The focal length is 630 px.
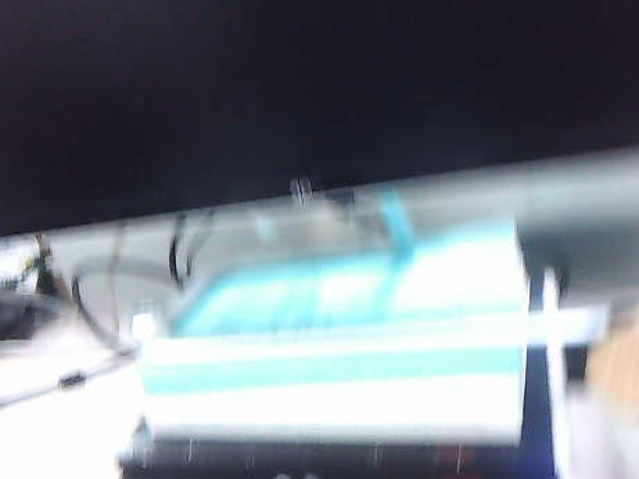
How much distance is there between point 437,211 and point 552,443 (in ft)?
0.927

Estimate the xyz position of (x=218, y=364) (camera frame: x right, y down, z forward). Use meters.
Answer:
(-0.066, 0.082, 0.417)

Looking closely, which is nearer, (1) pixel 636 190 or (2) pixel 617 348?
(2) pixel 617 348

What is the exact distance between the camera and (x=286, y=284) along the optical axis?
50.9cm

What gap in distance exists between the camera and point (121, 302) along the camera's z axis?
28.65 inches

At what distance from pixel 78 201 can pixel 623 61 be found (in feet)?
1.203

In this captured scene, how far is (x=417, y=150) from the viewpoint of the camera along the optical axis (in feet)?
1.260

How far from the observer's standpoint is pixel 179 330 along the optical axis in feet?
1.543

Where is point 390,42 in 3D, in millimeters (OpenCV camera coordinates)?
(41, -114, 362)

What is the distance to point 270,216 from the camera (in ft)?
1.905

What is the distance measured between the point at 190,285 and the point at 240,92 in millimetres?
204

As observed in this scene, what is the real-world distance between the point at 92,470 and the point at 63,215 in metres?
0.200

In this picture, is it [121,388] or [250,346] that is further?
[121,388]

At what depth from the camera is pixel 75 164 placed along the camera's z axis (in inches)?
17.73

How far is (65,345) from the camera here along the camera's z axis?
0.736 m

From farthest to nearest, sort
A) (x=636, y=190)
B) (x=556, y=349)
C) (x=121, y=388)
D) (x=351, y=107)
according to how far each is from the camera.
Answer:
1. (x=121, y=388)
2. (x=636, y=190)
3. (x=556, y=349)
4. (x=351, y=107)

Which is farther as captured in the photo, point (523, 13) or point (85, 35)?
point (85, 35)

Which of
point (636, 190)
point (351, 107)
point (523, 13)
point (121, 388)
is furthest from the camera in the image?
point (121, 388)

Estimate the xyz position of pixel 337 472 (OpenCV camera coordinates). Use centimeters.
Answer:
(1.1, 14.3, 38.5)

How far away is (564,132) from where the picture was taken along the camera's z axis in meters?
0.359

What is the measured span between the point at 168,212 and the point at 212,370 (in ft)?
0.373

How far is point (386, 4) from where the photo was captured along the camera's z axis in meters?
0.354

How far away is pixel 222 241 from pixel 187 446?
0.241 metres
